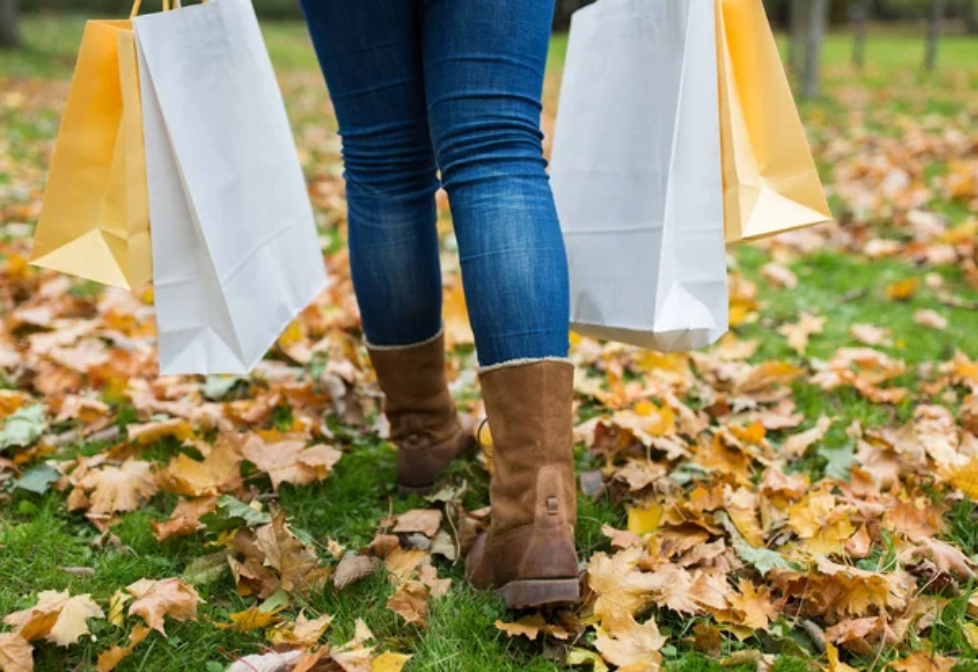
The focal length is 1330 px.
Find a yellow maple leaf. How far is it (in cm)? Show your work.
Location: (620, 586)
Edges: (615, 628), (621, 552)
Apparent size = sqrt((621 - 615)^2 + (628 - 552)^2) = 76 px
Physical size ≈ 8.3 cm
Distance = focal length * physical size / apparent size = 1330 * 8.3 / 76 = 145.3 cm
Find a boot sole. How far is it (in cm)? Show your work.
Location: (540, 592)
Edges: (497, 594), (579, 591)
Apparent size = sqrt((579 - 497)^2 + (594 - 591)^2) = 82 px
Physical size ≈ 8.4 cm
Distance = focal length * physical size / apparent size = 1330 * 8.4 / 82 = 136.2 cm
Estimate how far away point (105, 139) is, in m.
1.50
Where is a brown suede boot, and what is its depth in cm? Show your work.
Location: (528, 488)
Edges: (528, 605), (535, 361)
Apparent size = sqrt((535 - 528)^2 + (605 - 361)^2) = 244 px
Physical size ≈ 25.4 cm
Distance = focal length * physical size / apparent size = 1330 * 25.4 / 244 = 138.5 cm
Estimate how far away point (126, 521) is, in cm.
163.4
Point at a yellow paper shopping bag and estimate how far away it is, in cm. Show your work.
Location: (100, 170)
Edges: (93, 278), (106, 23)
Apparent size = sqrt((106 - 93)^2 + (278 - 23)^2) = 255 px
Physical size ≈ 28.6 cm
Distance = focal length * physical size / apparent size = 1330 * 28.6 / 255 = 149.2 cm
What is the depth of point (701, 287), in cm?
148.4
